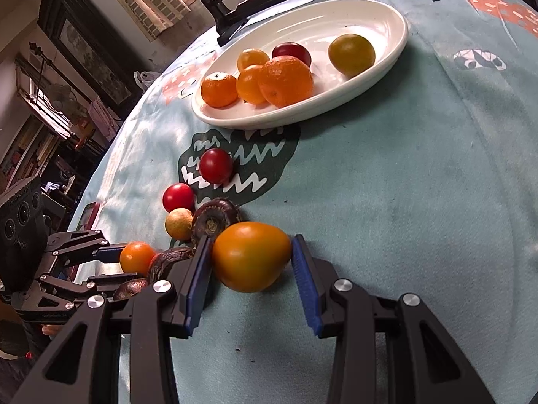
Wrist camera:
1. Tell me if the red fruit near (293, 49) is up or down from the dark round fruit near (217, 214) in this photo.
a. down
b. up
b
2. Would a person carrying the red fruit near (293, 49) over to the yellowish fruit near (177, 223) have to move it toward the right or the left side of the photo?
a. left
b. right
a
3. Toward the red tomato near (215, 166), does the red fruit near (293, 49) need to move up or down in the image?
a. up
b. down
b
